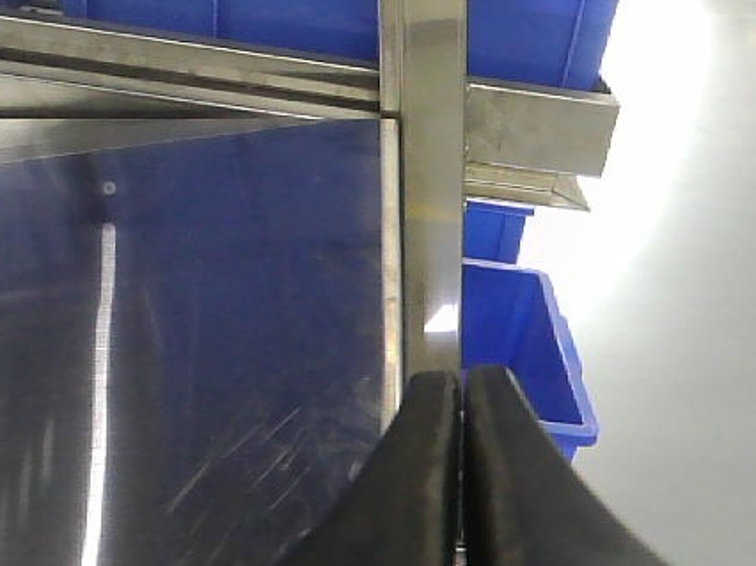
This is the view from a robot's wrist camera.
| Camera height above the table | 22.6cm. |
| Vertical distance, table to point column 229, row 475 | 0.0cm. |
